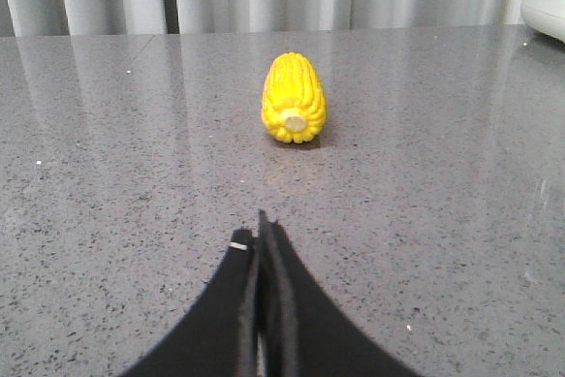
The approach depth from the fingertips to the corn is about 24.8 centimeters.
The arm's lateral step to align the jaws with the corn is 2.7 centimeters to the right.
